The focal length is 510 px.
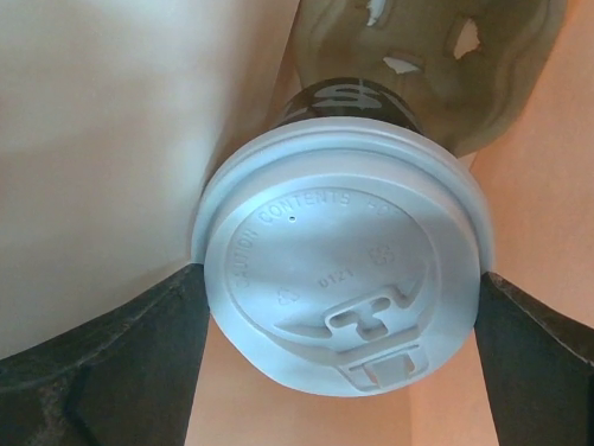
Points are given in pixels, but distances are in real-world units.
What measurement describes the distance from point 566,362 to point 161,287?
8.7 centimetres

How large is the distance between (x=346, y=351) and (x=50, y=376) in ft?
0.283

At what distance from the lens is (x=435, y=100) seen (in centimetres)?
19.4

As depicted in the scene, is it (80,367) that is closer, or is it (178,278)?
(80,367)

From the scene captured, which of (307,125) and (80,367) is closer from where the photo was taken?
(80,367)

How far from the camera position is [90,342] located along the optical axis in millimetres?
93

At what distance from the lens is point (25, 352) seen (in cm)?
8.6

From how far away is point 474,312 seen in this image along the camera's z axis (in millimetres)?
133

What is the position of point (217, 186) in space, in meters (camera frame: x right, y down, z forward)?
(-0.020, -0.009, 0.134)

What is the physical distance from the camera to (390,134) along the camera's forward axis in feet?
0.410

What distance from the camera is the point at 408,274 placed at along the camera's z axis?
0.132m

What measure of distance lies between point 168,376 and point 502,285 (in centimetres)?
7.9

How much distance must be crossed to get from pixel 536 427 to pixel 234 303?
3.09 inches

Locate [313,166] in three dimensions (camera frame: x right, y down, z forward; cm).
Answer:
(0.4, -1.4, 12.3)

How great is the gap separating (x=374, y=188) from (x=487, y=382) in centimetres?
5.7

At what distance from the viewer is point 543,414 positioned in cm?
8.9

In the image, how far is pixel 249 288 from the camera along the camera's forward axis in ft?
0.455

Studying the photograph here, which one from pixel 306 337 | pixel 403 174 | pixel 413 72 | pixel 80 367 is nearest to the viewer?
pixel 80 367

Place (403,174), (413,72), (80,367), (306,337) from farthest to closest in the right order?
(413,72) > (306,337) > (403,174) > (80,367)

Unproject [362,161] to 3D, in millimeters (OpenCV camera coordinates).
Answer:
(16, -15, 123)

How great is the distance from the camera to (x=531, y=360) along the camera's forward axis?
9.5 cm

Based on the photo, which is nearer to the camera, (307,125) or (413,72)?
(307,125)

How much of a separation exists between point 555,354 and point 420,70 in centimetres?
13.4
